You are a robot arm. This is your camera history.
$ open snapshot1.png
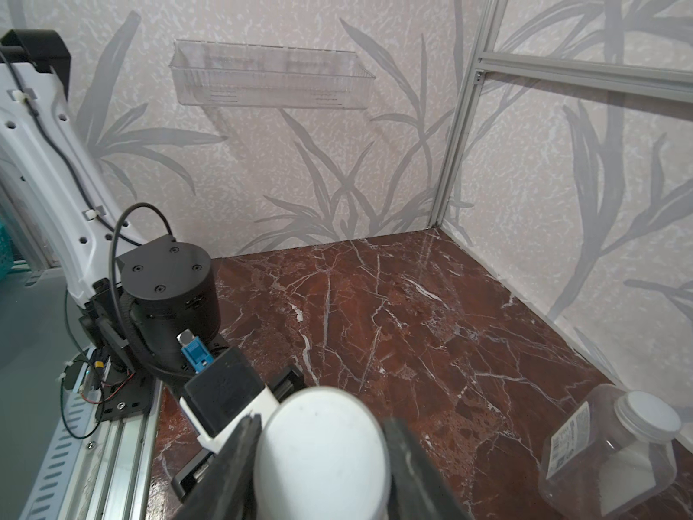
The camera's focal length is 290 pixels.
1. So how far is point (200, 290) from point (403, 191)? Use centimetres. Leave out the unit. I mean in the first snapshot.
73.1
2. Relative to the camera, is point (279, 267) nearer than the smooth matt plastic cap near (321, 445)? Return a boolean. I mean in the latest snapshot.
false
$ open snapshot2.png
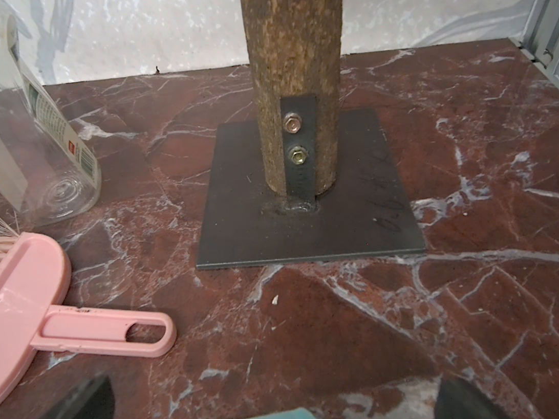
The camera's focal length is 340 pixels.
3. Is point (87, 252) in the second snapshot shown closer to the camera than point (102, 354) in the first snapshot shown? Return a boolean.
true
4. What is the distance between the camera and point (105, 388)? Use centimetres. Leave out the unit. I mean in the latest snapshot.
9.4
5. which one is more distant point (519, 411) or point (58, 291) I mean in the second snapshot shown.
point (58, 291)
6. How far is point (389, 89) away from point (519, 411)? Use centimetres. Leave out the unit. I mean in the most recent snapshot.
26.0
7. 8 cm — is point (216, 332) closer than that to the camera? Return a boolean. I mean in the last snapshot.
false
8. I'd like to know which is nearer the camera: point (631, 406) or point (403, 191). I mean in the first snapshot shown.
point (631, 406)
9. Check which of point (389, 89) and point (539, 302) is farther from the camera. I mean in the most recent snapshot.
point (389, 89)
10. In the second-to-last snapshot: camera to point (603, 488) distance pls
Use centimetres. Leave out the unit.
32.4
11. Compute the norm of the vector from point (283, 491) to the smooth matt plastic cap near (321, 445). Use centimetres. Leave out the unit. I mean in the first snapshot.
1.3
